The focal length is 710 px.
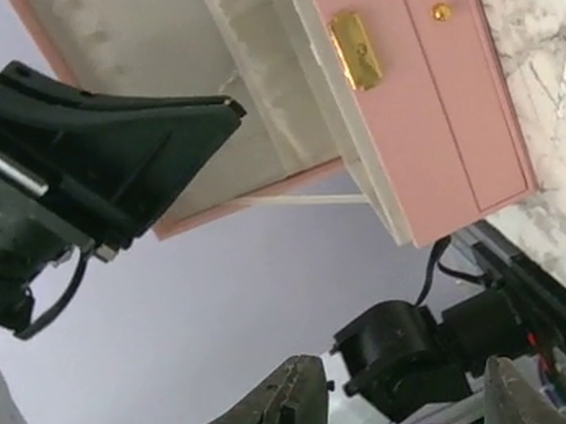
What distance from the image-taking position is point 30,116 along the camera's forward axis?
37.7 centimetres

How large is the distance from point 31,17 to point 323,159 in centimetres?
22.0

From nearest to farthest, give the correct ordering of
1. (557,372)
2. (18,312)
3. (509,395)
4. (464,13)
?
(509,395), (464,13), (18,312), (557,372)

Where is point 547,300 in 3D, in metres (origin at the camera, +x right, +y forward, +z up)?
(0.192, 0.489, -0.064)

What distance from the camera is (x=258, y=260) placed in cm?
84.0

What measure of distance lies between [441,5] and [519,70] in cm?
5.0

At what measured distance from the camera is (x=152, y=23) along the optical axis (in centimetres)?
54.2

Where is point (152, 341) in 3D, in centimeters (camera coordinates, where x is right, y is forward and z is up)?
(-14.8, 86.5, -15.4)

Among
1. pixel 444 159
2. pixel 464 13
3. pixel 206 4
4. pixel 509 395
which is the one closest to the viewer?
pixel 509 395

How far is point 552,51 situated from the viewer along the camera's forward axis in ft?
0.95

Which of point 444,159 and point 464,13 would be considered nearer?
point 464,13

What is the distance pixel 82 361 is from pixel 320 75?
1.668 ft

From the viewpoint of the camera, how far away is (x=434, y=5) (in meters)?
0.35

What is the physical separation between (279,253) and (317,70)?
0.35 meters

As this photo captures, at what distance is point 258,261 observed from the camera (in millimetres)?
841

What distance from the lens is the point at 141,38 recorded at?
1.791ft

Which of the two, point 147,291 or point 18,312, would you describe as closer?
point 18,312

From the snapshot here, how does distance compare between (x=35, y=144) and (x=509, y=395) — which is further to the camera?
(x=35, y=144)

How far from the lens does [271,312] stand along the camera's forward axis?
860 millimetres

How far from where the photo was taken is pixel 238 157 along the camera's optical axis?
57.5cm

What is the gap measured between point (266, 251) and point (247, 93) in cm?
31.3

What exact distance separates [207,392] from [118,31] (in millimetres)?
488

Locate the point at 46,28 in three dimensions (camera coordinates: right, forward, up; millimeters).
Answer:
(-158, 543, 125)
